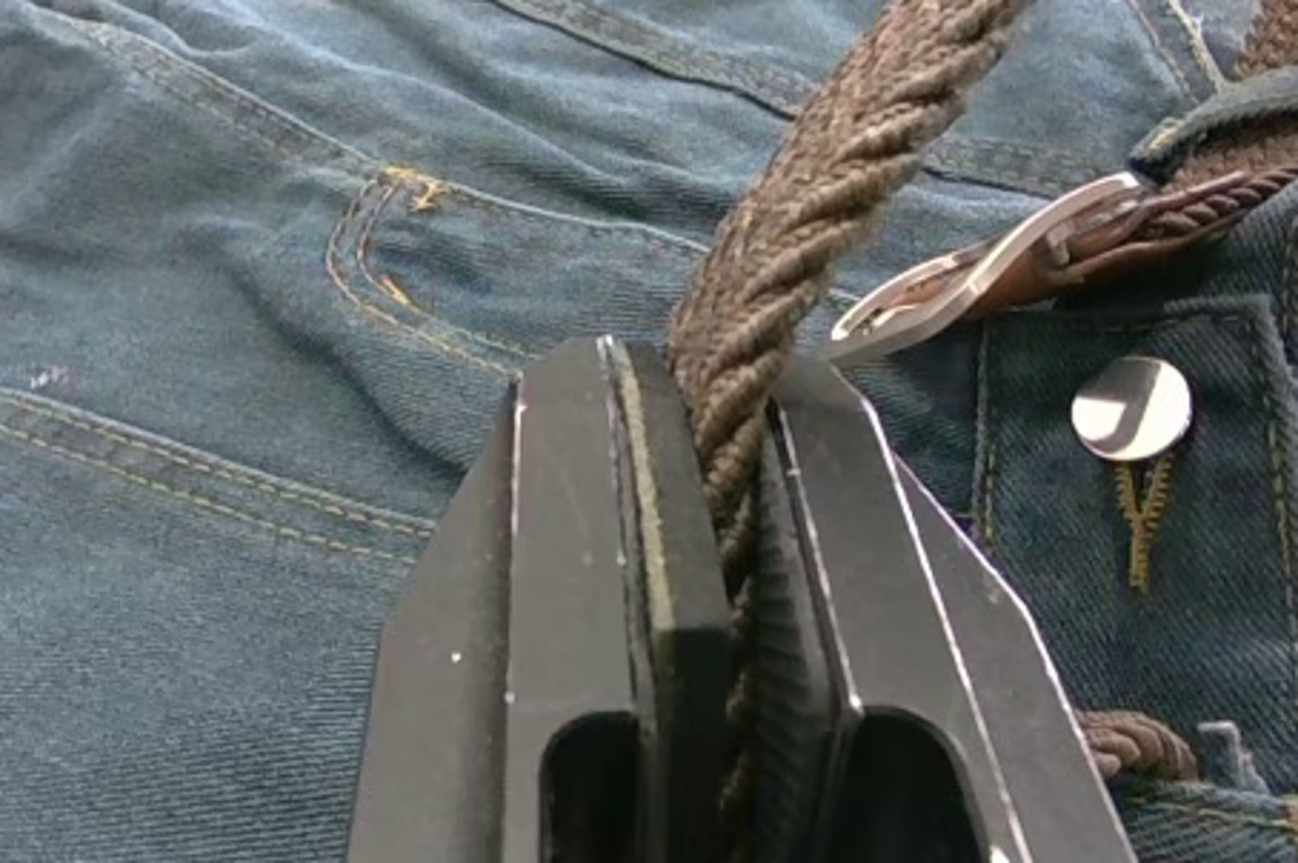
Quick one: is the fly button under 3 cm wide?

yes

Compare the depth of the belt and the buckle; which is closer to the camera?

belt

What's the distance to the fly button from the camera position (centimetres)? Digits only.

16.3

